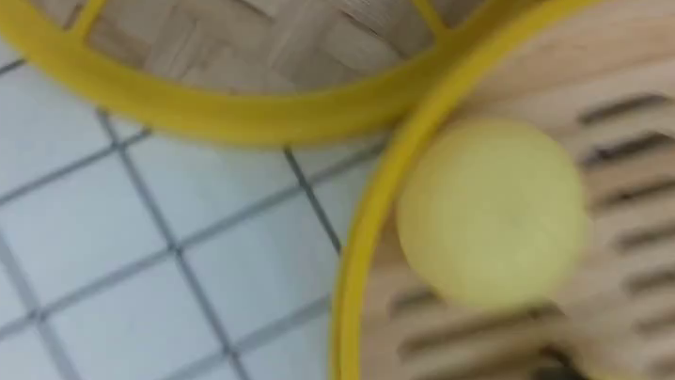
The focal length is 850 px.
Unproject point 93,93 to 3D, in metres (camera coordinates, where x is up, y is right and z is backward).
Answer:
(0.030, -0.076, -0.273)

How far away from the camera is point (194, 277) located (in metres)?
0.28

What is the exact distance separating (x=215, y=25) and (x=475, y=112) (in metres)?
0.09

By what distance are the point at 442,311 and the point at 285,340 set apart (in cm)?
5.4

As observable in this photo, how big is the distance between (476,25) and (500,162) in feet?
0.18

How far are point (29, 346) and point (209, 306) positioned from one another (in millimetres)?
59

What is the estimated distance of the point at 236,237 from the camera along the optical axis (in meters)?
0.29

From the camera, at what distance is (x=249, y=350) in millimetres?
282

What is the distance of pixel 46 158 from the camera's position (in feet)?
0.95

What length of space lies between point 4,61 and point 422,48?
139mm

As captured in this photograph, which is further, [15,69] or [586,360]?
[15,69]

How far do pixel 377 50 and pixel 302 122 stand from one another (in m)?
0.03

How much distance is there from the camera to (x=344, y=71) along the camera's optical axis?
0.894ft

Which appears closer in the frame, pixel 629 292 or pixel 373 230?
pixel 373 230

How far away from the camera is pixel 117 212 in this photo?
287 millimetres

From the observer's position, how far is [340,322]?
9.06 inches

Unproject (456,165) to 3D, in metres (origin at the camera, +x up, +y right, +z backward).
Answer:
(0.007, 0.033, -0.236)

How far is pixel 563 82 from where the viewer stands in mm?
267

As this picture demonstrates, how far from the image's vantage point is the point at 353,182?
0.29 metres

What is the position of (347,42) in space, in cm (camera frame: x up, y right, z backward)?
(4.7, 0.3, -27.2)

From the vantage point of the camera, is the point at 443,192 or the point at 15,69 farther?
the point at 15,69

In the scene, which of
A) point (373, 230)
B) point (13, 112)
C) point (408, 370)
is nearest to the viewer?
point (373, 230)

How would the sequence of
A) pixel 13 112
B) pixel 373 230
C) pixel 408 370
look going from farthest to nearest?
1. pixel 13 112
2. pixel 408 370
3. pixel 373 230
